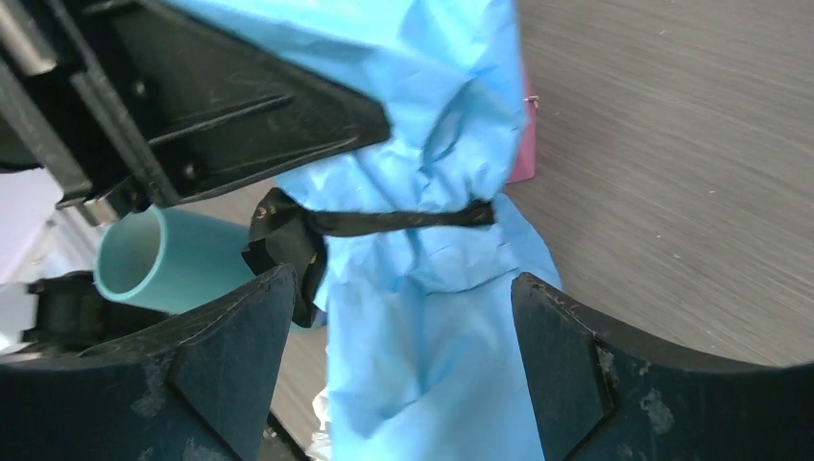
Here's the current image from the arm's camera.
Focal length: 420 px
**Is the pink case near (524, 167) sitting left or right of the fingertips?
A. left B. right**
B

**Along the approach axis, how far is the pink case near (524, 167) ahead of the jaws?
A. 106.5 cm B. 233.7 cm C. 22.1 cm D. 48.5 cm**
C

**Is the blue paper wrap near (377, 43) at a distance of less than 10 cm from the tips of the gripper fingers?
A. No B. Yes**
B

